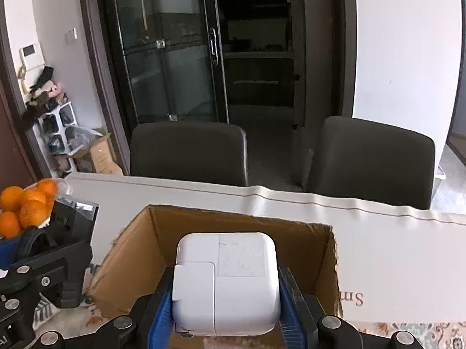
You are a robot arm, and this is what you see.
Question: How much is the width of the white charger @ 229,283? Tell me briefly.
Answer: About 43 mm.

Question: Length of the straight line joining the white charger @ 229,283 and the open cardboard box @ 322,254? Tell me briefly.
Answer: 220 mm or so.

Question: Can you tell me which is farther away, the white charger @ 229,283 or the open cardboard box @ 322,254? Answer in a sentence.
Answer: The more distant is the open cardboard box.

